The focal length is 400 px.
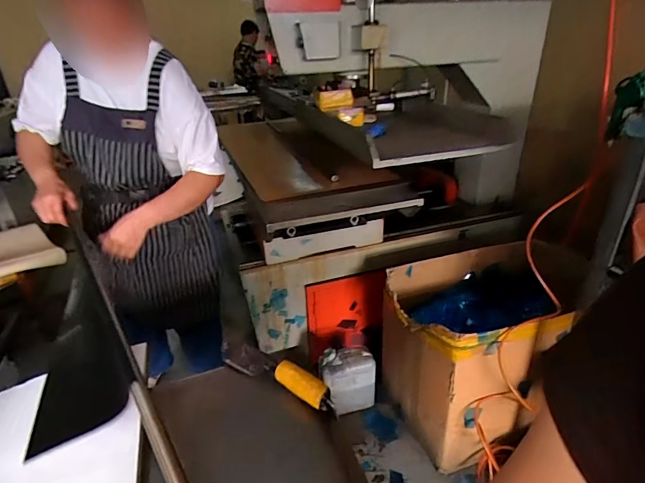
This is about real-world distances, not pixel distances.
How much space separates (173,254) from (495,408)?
3.557 feet

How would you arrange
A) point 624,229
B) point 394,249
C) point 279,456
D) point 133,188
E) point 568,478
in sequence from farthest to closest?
point 394,249
point 133,188
point 624,229
point 279,456
point 568,478

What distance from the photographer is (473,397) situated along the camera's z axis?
3.906ft

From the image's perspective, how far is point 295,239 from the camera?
55.41 inches

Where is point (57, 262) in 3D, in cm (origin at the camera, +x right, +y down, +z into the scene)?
(-130.6, 10.3, 197.6)

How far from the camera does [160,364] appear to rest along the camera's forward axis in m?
1.72

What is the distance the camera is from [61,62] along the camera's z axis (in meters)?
0.97

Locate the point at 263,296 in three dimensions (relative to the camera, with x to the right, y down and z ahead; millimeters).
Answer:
(-230, 212, 1557)

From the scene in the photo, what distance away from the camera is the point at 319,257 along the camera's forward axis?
1.53 metres

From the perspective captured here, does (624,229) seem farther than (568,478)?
Yes

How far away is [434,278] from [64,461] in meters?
1.22

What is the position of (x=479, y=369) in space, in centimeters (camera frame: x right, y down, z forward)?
(45.0, 36.5, 114.7)

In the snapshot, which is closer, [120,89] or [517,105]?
[120,89]

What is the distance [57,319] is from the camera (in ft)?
6.97

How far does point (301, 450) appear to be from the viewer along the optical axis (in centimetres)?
57.2

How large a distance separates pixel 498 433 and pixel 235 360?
995 millimetres

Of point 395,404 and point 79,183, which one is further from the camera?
point 395,404

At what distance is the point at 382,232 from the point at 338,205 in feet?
1.41

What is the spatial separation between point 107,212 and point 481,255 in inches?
50.83

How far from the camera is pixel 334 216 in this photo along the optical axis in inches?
47.07

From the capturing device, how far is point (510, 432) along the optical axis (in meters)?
1.30

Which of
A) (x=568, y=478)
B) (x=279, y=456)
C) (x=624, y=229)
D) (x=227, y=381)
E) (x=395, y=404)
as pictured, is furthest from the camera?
(x=395, y=404)

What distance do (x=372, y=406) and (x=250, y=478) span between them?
3.481 feet
